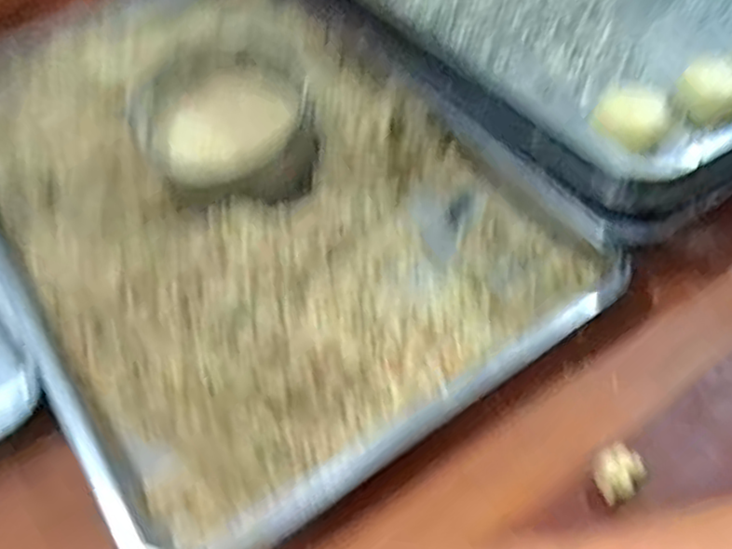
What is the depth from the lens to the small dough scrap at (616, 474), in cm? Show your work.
Opposite edges: (606, 446), (630, 499)
Actual size across the view ≈ 3.7 cm
Apparent size = √((630 - 606)² + (499 - 446)²) = 58 px
Focal length ≈ 730 px
Distance = focal length · actual size / apparent size = 730 · 3.7 / 58 = 46.6 cm
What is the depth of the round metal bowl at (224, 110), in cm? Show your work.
Opposite edges: (127, 119), (314, 119)
Actual size across the view ≈ 15.0 cm
Apparent size = 314 - 127 = 187 px
Distance = focal length · actual size / apparent size = 730 · 15.0 / 187 = 58.6 cm
